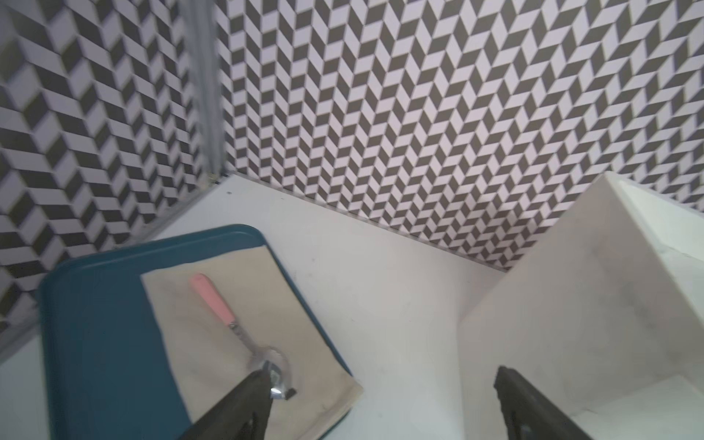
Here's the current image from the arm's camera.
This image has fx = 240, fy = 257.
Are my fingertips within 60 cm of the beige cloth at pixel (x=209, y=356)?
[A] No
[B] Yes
[B]
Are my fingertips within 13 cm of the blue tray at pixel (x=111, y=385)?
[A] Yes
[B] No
[B]
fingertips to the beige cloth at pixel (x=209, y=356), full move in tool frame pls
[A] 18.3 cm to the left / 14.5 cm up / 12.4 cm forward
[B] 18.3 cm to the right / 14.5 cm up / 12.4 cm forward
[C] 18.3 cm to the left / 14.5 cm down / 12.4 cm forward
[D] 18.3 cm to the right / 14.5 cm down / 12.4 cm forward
[C]
